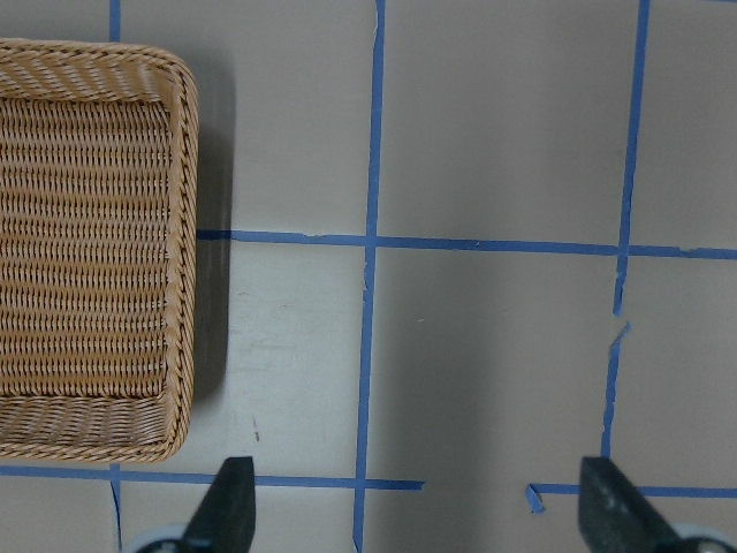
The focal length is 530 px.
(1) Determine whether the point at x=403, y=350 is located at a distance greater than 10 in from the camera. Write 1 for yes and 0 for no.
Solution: 1
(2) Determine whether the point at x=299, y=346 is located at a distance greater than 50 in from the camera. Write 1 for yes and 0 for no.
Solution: 0
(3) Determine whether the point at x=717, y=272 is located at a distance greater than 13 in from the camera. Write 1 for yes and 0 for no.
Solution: 1
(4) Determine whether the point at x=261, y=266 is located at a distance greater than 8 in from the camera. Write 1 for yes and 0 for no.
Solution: 1
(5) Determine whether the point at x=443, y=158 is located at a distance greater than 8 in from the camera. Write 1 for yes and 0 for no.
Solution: 1
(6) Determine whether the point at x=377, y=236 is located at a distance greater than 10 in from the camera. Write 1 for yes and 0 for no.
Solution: 1
